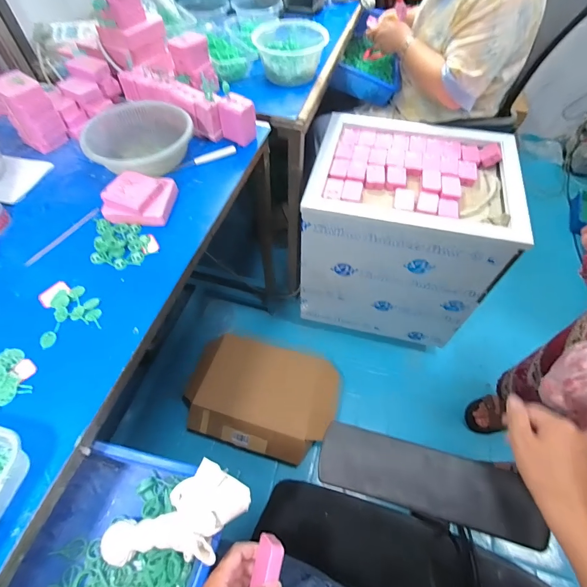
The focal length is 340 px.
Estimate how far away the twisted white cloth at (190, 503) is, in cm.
42.1
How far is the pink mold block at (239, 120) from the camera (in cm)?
65.0
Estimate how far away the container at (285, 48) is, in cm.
80.6
